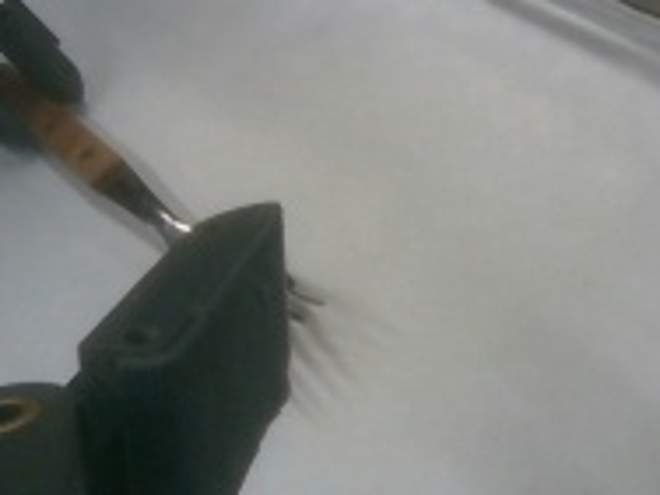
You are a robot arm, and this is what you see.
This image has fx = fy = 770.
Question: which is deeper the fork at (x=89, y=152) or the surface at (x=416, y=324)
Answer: fork at (x=89, y=152)

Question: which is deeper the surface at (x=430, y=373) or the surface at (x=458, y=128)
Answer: surface at (x=458, y=128)

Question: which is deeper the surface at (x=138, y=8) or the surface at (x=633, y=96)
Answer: surface at (x=138, y=8)

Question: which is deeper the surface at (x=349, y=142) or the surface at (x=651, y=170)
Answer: surface at (x=349, y=142)

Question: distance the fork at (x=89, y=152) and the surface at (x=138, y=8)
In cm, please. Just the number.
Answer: 8.7

